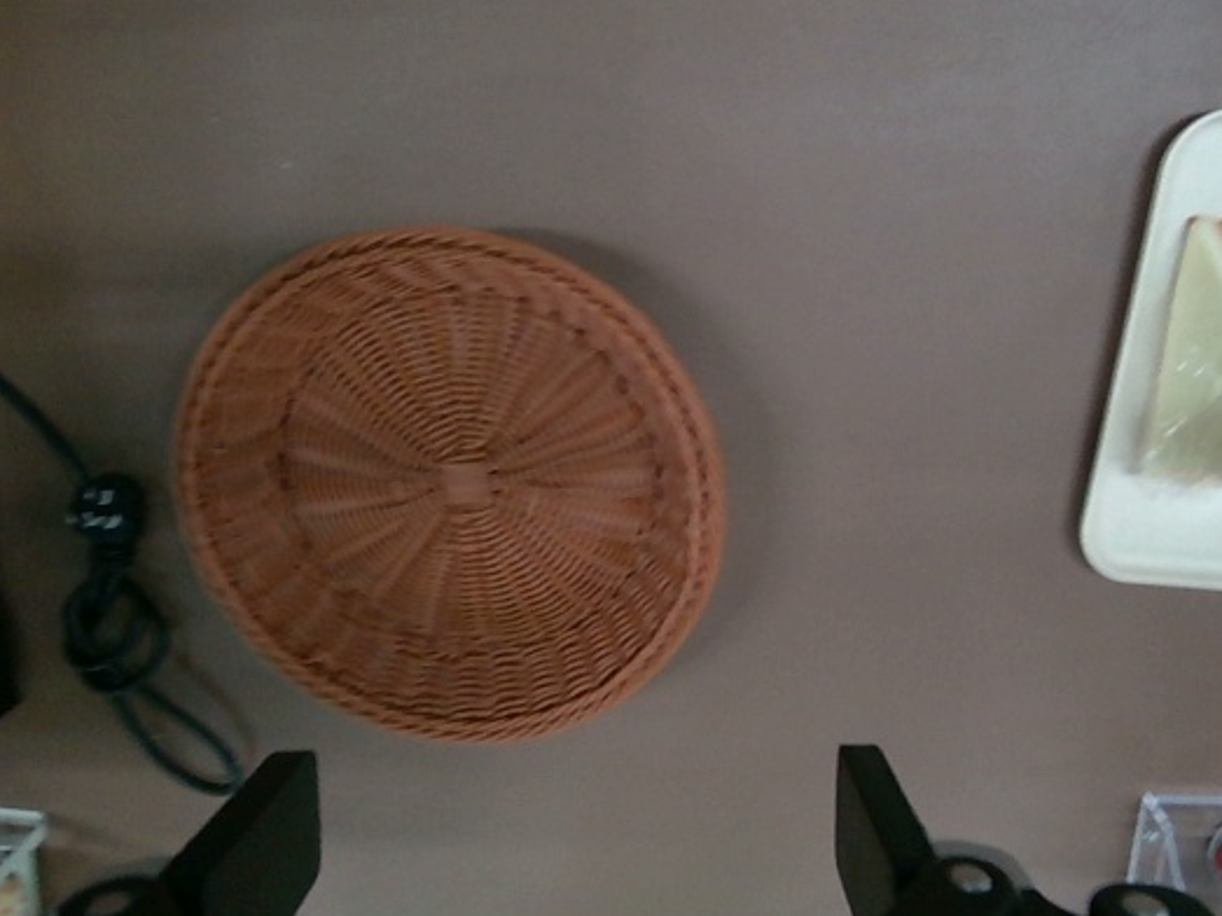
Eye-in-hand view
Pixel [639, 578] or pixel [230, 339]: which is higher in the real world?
Pixel [230, 339].

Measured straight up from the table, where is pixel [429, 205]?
Roughly 0 mm.

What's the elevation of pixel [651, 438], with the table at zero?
Roughly 19 mm.

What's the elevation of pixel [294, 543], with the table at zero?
Roughly 20 mm.

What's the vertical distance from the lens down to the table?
Roughly 496 mm.

